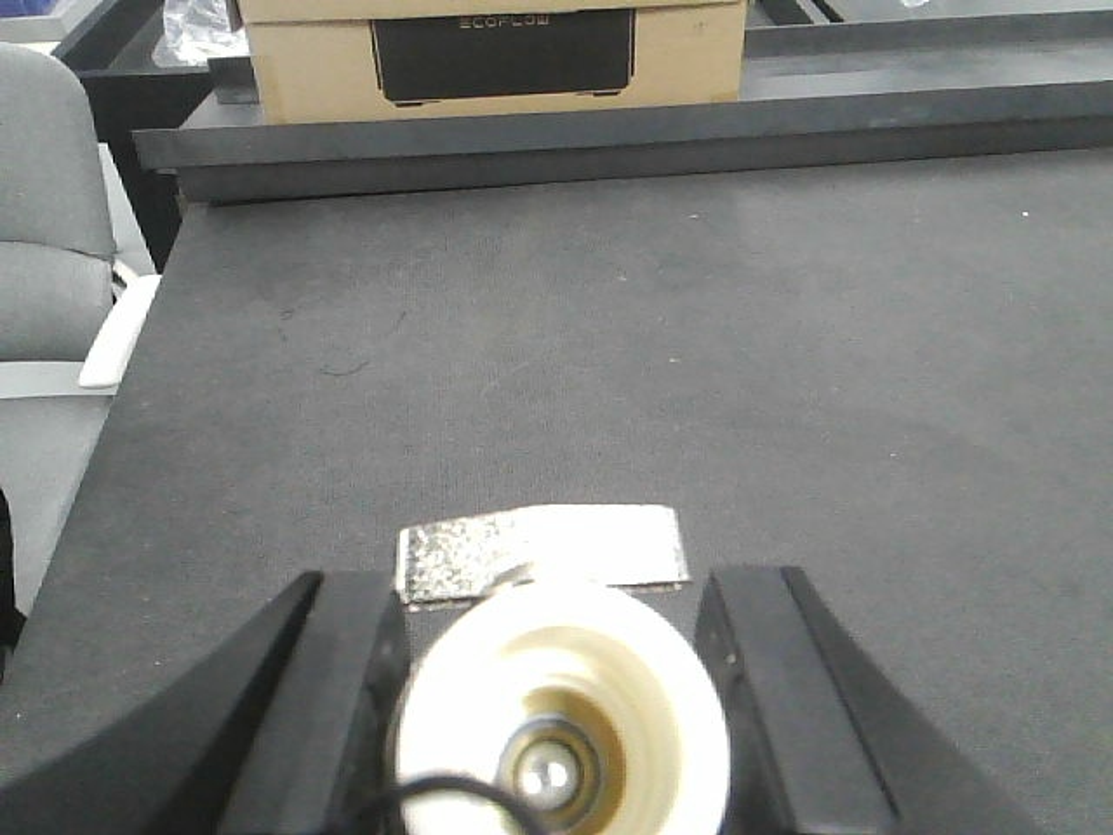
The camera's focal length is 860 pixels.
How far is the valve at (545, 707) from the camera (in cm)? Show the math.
Real size: about 3.5 cm
Opposite edges: (399, 707), (720, 707)
Apparent size = 720 - 399 = 321 px
Depth = focal length * real size / apparent size = 860 * 3.5 / 321 = 9.4 cm
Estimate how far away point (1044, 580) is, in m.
0.53
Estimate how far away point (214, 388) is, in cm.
67.0
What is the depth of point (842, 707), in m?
0.09
